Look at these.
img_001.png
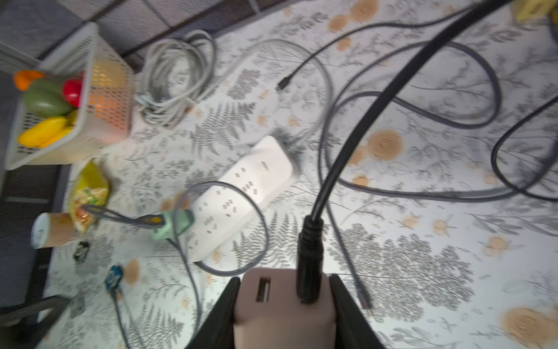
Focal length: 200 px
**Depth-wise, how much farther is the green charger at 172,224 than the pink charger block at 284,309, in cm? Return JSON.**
{"value_cm": 21.7}

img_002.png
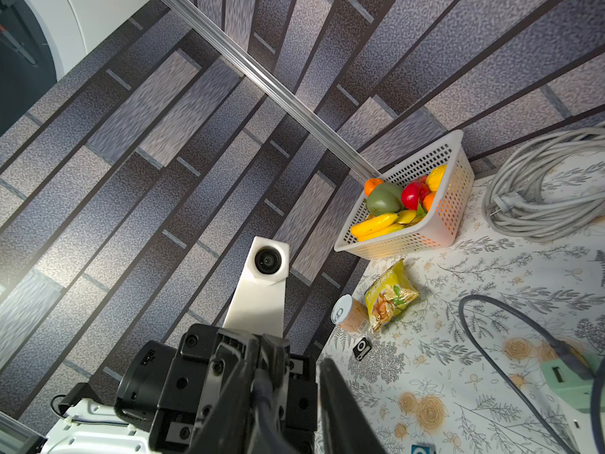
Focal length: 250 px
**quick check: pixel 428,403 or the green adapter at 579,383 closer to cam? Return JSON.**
{"value": "green adapter at 579,383"}

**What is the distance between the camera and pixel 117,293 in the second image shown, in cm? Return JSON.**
{"value_cm": 60.6}

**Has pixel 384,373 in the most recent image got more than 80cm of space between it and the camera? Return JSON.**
{"value": false}

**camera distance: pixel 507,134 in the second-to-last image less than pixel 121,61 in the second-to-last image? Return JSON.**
{"value": true}

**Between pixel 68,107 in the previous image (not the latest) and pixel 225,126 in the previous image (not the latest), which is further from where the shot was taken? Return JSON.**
{"value": "pixel 68,107 in the previous image (not the latest)"}

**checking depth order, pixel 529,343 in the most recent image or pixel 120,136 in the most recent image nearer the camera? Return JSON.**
{"value": "pixel 529,343 in the most recent image"}

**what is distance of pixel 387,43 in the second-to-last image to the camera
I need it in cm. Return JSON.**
{"value_cm": 27.5}

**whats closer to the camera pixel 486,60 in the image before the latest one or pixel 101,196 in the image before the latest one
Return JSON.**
{"value": "pixel 486,60 in the image before the latest one"}

